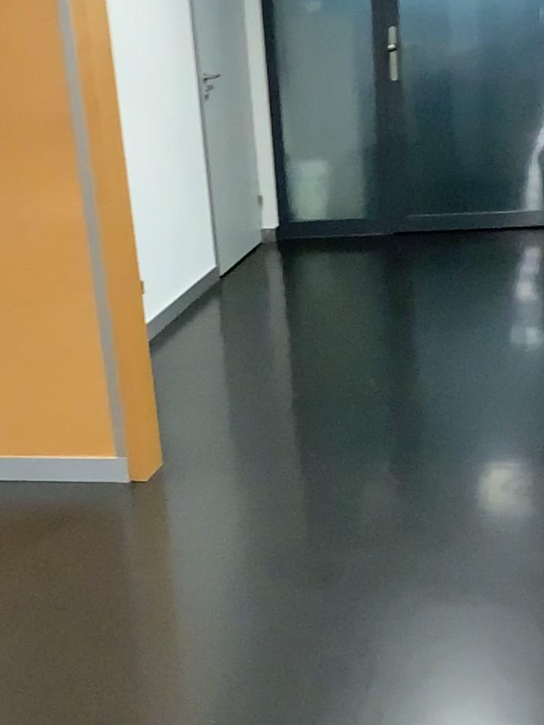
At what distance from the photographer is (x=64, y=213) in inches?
143

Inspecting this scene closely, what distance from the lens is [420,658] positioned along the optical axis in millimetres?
2701

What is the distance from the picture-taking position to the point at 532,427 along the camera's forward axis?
402 cm

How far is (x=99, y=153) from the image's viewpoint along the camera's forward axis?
364 centimetres

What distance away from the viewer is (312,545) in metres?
3.31

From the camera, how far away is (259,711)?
2.55m

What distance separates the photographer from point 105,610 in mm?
3046
